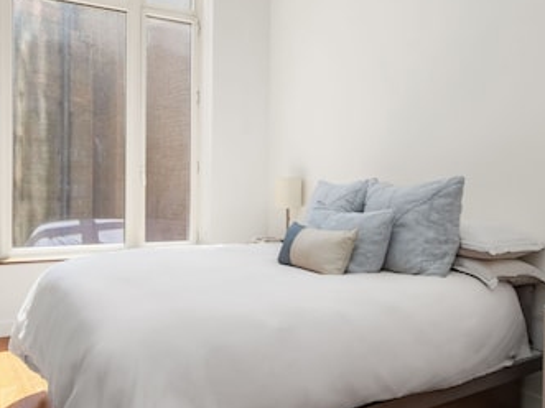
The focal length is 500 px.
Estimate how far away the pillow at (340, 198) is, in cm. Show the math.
Edges: (306, 212), (374, 179)
Physical span ≈ 42.4 cm
Span in the image = √((374 - 306)² + (212 - 179)²) = 76 px
Distance from the camera = focal length · physical span / span in the image = 500 · 42.4 / 76 = 278.9 cm
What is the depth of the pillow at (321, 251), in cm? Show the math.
Edges: (281, 243), (352, 253)
Physical span ≈ 33.1 cm
Span in the image = √((352 - 281)² + (253 - 243)²) = 72 px
Distance from the camera = focal length · physical span / span in the image = 500 · 33.1 / 72 = 229.9 cm
